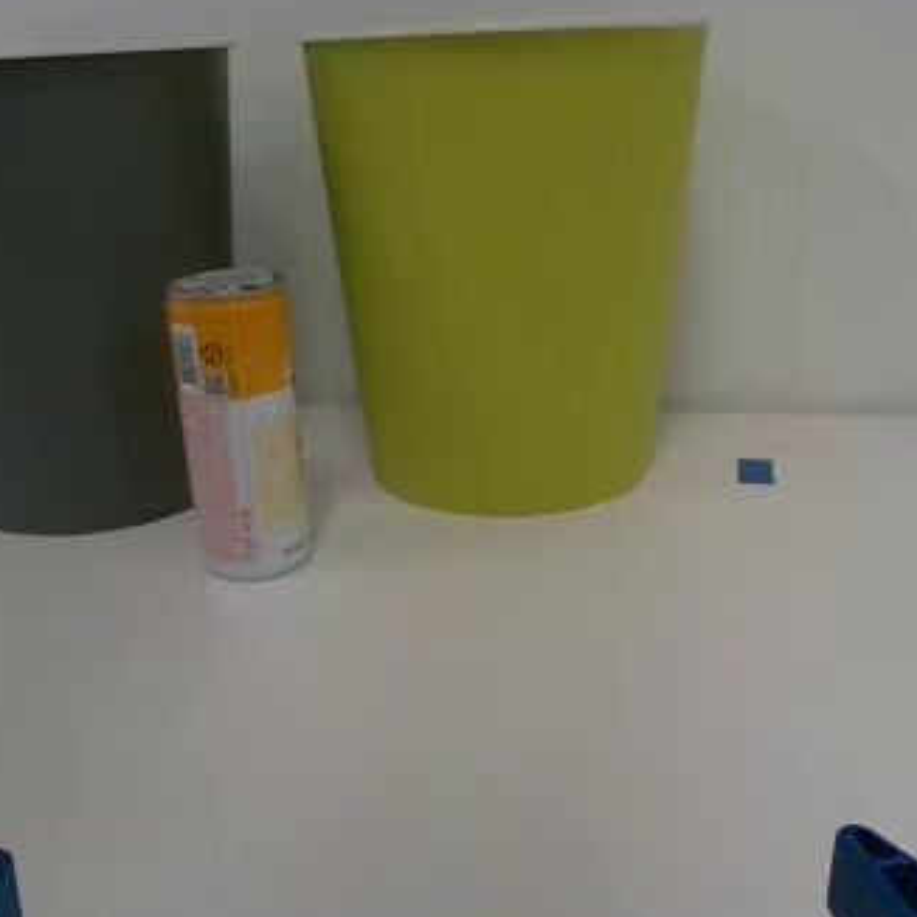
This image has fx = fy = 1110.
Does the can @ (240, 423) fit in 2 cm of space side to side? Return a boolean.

False

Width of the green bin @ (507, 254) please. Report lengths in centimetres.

17.0 cm.

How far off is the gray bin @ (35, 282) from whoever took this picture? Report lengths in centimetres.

50.6 cm.

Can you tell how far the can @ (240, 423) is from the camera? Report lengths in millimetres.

478 mm.

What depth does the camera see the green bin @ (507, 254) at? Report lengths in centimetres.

50.4 cm.

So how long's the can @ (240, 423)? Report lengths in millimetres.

138 mm.

